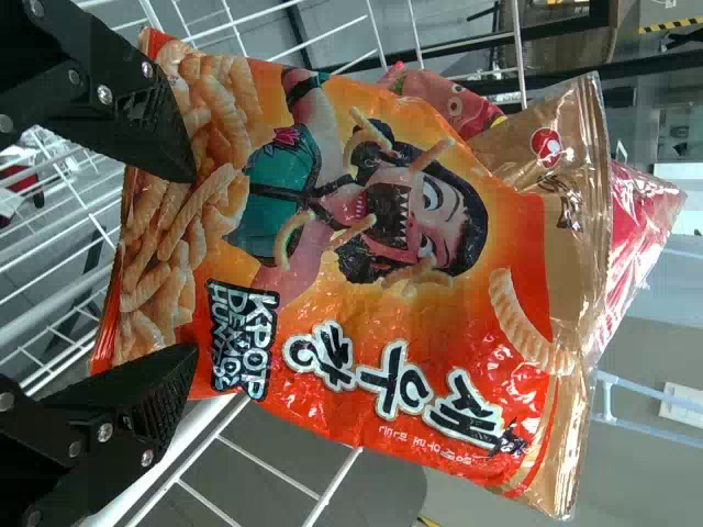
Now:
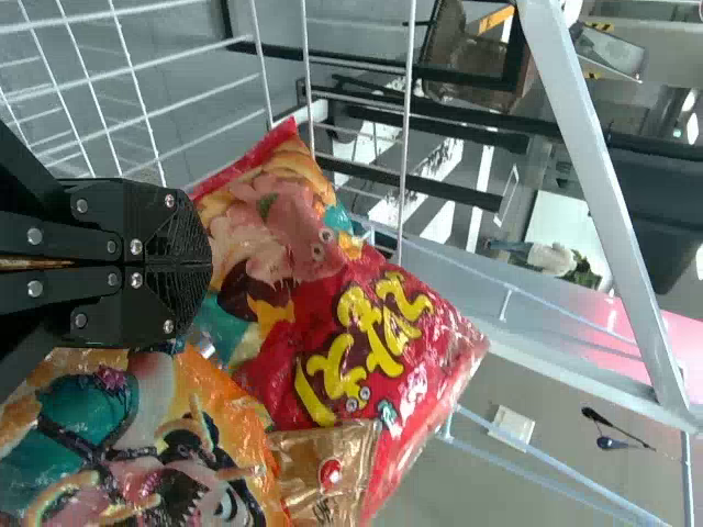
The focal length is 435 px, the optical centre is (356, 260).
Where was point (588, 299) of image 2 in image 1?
out of view
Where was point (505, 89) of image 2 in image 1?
[598, 24]
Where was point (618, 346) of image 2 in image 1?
out of view
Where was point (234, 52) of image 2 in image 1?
hidden
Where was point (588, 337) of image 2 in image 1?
out of view
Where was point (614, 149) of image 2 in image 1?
out of view
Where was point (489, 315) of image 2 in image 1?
hidden
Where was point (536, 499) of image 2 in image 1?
out of view
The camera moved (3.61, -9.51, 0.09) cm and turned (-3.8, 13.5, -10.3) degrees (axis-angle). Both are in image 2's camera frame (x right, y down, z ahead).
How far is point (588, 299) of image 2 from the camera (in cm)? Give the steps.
Same point in image 1: out of view, so can't triangulate
Depth ≈ 170.2 cm
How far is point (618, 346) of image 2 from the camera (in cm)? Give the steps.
Same point in image 1: out of view, so can't triangulate
Depth ≈ 150.0 cm
